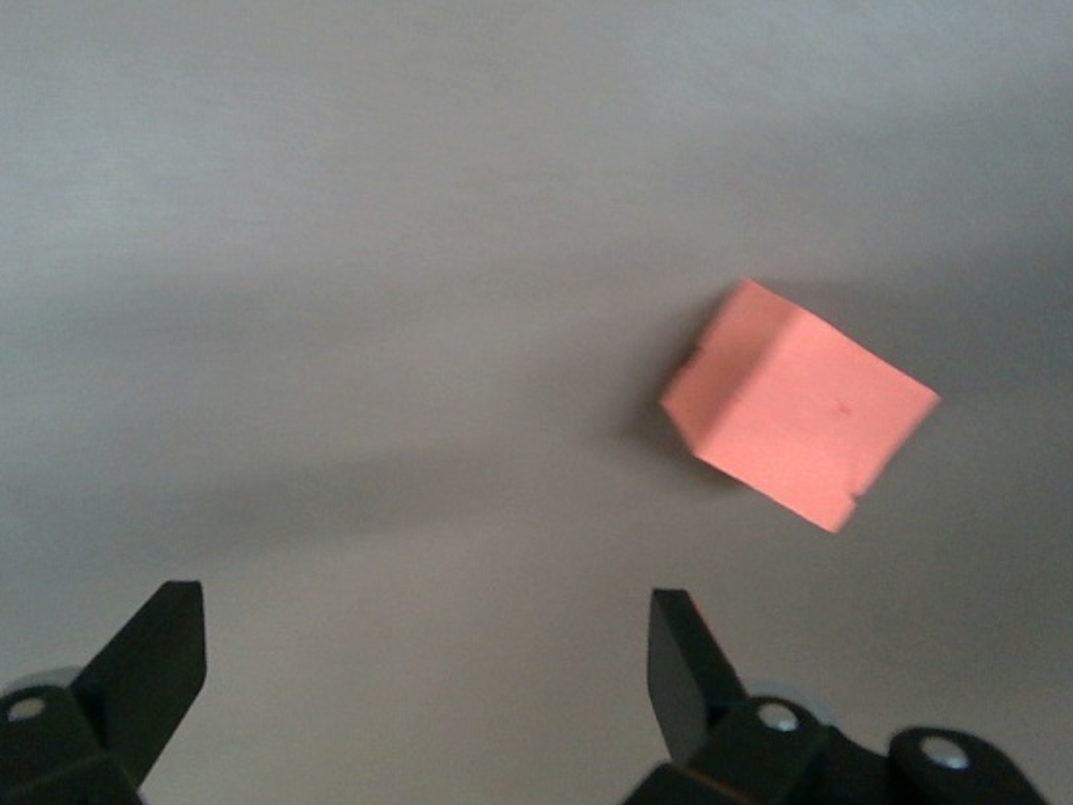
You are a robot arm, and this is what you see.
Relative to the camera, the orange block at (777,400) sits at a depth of 258 mm.
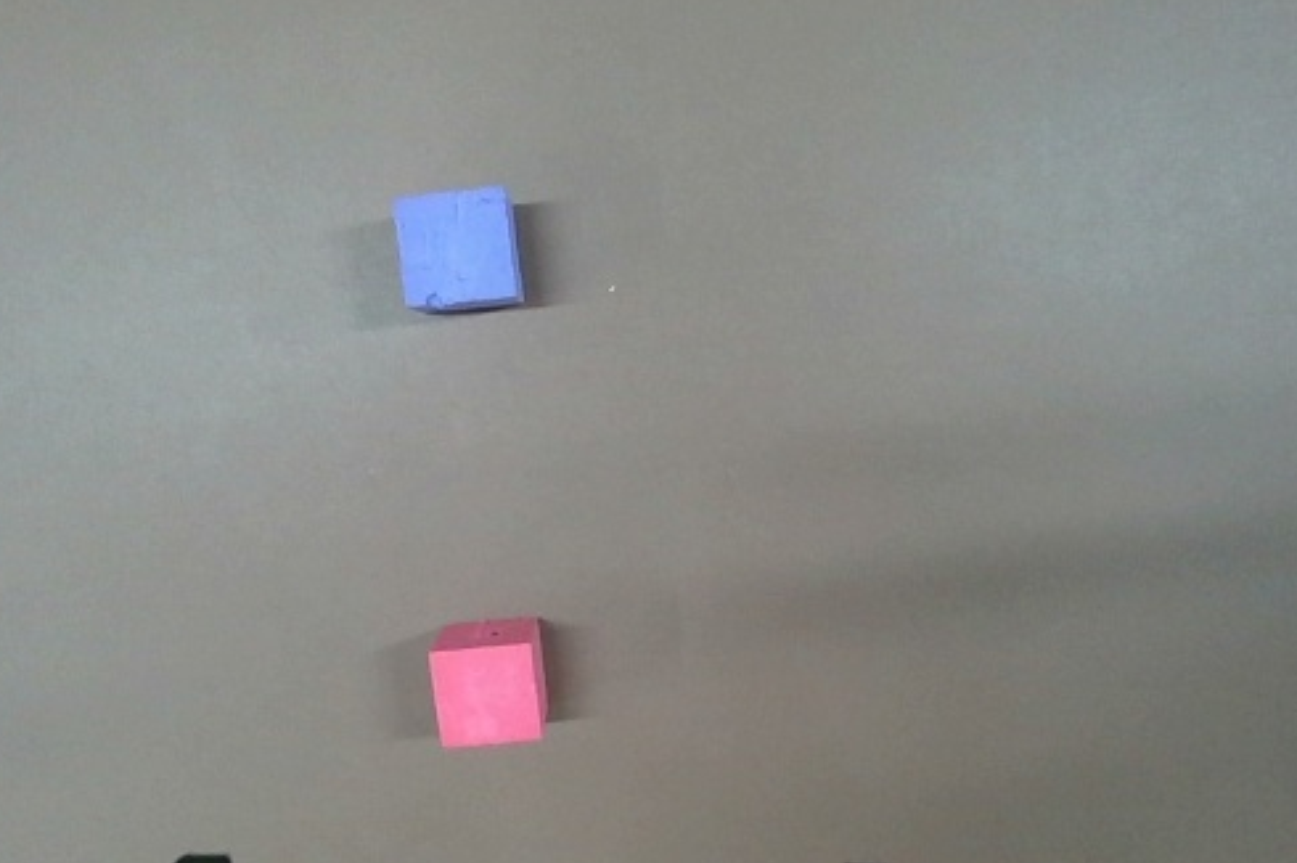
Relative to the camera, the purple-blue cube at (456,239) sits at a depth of 553 mm.
